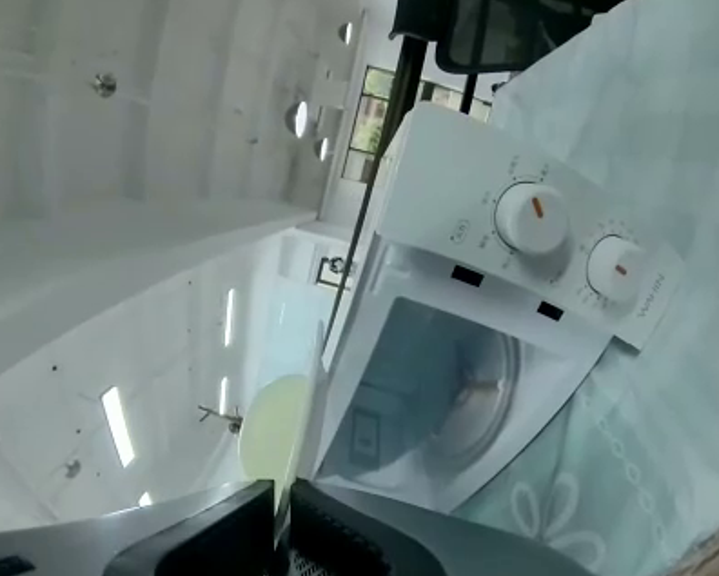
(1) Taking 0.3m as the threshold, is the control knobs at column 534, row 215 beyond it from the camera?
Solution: No
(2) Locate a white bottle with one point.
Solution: This photo doesn't show any white bottle.
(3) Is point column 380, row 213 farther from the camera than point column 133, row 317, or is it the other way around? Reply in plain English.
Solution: Point column 133, row 317, I'd say.
